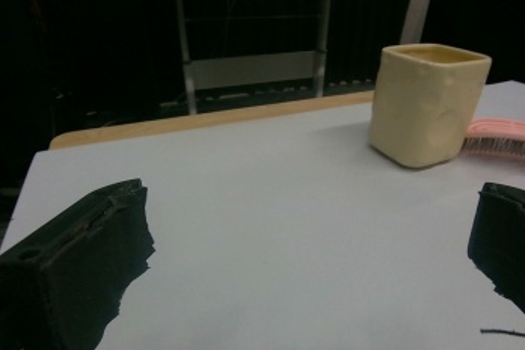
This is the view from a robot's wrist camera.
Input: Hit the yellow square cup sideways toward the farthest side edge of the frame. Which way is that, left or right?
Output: left
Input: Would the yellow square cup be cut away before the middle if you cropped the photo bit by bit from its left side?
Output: no
